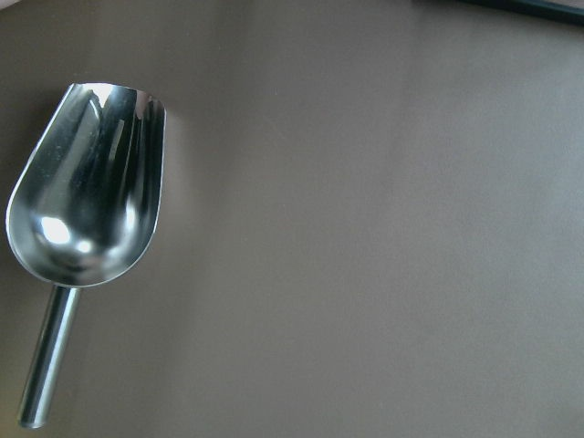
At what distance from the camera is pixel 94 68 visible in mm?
315

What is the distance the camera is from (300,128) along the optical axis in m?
0.325

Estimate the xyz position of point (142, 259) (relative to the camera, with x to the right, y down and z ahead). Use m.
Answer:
(-0.116, 0.032, 0.326)

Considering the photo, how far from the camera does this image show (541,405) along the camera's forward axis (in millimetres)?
348

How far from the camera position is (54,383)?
0.279m

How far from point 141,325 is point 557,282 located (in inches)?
13.19

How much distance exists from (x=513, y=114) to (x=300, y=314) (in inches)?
9.08

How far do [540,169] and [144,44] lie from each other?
0.323 metres

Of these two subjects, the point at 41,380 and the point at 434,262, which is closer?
the point at 41,380

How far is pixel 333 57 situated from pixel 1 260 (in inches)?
11.65

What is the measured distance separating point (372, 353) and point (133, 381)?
19.0cm

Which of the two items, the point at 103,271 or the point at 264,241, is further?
the point at 264,241

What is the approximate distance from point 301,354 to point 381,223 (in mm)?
122

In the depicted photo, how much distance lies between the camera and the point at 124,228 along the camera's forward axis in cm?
30.5

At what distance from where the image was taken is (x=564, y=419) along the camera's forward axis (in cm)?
35.0

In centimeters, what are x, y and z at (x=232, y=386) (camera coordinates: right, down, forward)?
(-4.8, 13.4, 33.4)

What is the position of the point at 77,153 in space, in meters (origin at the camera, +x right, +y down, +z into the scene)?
(-0.151, -0.045, 0.296)

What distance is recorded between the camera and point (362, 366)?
1.112 ft

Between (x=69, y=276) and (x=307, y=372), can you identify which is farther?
(x=307, y=372)

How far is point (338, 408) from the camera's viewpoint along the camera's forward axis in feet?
1.115

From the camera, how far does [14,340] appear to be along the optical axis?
12.73 inches

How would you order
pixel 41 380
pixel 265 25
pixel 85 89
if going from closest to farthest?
pixel 41 380 → pixel 85 89 → pixel 265 25

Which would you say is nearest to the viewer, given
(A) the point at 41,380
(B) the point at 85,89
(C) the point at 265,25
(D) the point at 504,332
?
(A) the point at 41,380
